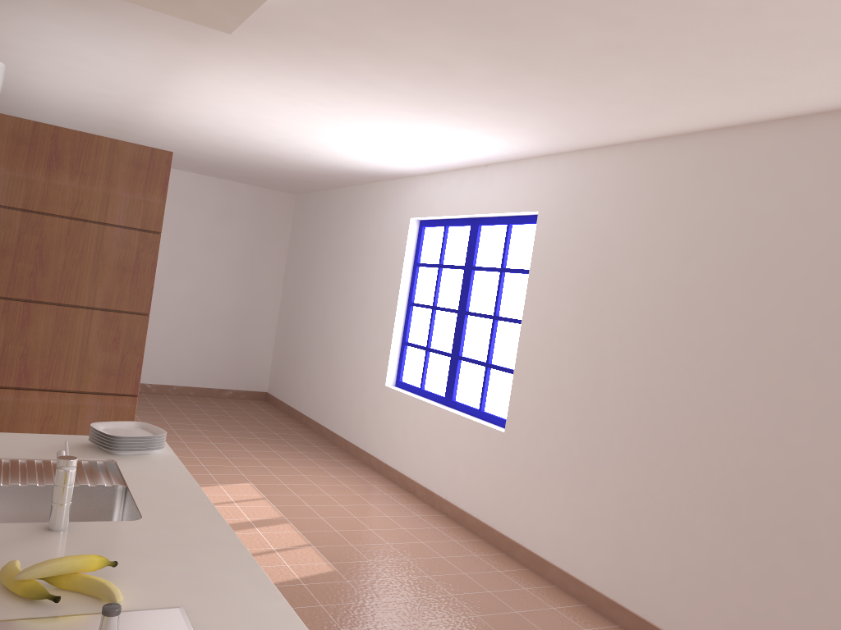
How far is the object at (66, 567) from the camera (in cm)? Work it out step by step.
Edges: (15, 576), (117, 561)
Actual size ≈ 20.4 cm
Size in pixels = √((117 − 15)² + (576 − 561)²) = 103 px
Focal length ≈ 730 px
Distance from the camera = focal length × actual size / size in pixels = 730 × 20.4 / 103 = 144.6 cm
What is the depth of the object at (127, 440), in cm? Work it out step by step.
Edges: (89, 437), (165, 441)
Actual size ≈ 26.7 cm
Size in pixels = √((165 − 89)² + (441 − 437)²) = 76 px
Distance from the camera = focal length × actual size / size in pixels = 730 × 26.7 / 76 = 256.5 cm
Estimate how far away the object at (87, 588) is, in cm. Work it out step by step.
Edges: (43, 578), (121, 601)
Actual size ≈ 16.0 cm
Size in pixels = √((121 − 43)² + (601 − 578)²) = 81 px
Distance from the camera = focal length × actual size / size in pixels = 730 × 16.0 / 81 = 144.2 cm
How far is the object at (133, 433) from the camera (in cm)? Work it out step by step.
Edges: (89, 432), (166, 433)
Actual size ≈ 26.9 cm
Size in pixels = √((166 − 89)² + (433 − 432)²) = 77 px
Distance from the camera = focal length × actual size / size in pixels = 730 × 26.9 / 77 = 255.0 cm
